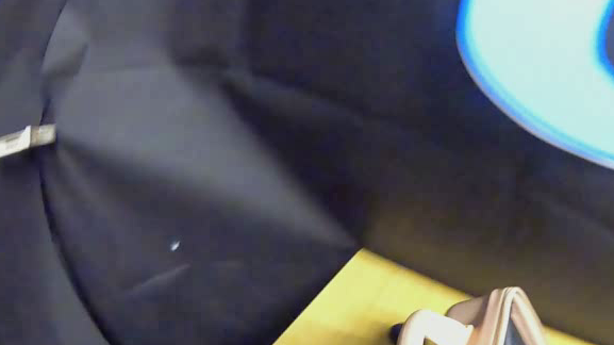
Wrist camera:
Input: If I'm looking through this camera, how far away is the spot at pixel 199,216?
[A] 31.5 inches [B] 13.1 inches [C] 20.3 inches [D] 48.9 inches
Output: [C]
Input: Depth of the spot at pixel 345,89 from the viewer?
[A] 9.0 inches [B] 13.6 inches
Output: [B]
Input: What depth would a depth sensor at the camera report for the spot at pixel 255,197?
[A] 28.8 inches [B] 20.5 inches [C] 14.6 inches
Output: [B]
